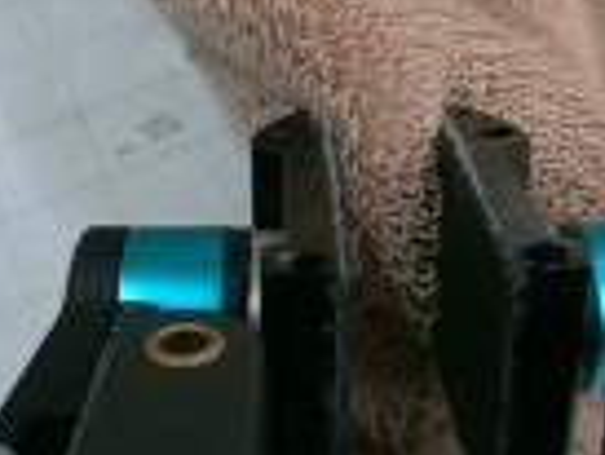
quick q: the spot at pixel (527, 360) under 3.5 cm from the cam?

no

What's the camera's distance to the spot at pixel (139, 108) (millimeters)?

The camera is 218 mm from the spot at pixel (139, 108).

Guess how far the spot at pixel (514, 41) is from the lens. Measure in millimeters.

Looks like 135 mm.

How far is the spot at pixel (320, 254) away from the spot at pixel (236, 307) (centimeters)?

Estimated: 0.9 cm.

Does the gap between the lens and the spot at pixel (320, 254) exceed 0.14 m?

no

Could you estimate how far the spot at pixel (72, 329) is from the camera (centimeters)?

It's about 8.0 cm away.

